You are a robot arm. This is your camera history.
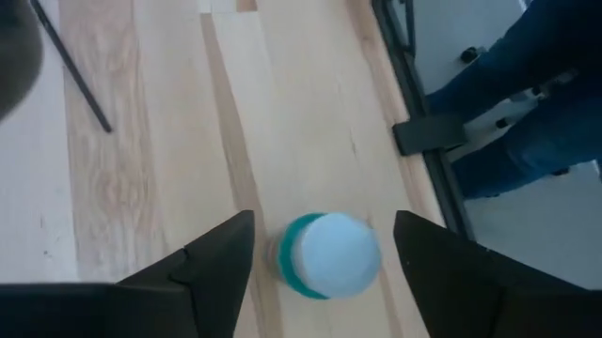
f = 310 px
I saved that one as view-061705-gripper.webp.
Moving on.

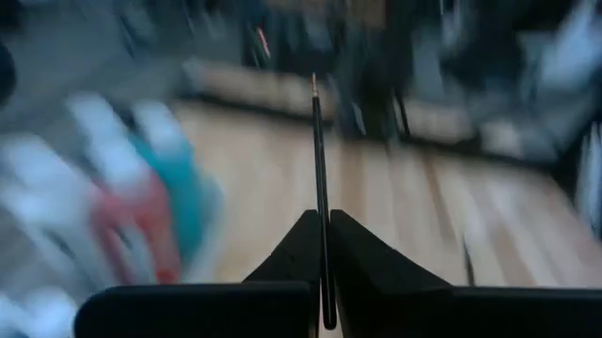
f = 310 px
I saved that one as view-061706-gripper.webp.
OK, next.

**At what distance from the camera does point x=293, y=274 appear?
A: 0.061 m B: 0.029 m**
A

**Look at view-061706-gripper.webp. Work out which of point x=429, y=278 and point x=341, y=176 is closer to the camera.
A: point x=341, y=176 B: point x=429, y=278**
B

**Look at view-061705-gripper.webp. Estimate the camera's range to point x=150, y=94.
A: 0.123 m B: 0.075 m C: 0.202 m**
C

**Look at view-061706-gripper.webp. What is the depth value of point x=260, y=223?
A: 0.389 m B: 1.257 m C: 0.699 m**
A

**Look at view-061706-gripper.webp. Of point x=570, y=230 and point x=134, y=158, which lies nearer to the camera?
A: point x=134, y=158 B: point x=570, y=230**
A

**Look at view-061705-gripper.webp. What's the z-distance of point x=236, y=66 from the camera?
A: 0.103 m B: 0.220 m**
B

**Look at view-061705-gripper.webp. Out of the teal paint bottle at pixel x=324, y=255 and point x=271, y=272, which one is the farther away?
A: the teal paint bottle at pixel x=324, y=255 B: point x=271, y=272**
B

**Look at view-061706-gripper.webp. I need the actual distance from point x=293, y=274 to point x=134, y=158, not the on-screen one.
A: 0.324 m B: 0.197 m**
B

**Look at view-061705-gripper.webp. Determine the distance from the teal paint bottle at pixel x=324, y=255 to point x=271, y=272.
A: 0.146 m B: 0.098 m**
B

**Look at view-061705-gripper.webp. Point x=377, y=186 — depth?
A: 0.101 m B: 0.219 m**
B

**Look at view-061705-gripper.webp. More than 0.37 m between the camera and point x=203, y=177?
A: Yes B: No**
B

